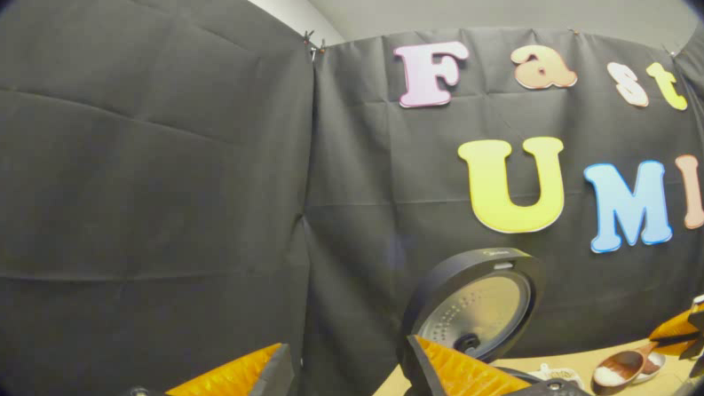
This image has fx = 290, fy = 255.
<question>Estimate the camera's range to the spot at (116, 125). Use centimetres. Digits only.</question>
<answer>45.4</answer>
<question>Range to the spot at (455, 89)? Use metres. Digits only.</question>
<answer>0.944</answer>
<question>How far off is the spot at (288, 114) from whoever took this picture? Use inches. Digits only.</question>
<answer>40.4</answer>
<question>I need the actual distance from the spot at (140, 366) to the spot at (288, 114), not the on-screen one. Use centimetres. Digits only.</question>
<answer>104.4</answer>
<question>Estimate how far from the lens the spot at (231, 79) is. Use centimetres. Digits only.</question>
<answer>79.1</answer>
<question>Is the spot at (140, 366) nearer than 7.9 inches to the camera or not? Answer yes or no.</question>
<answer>no</answer>
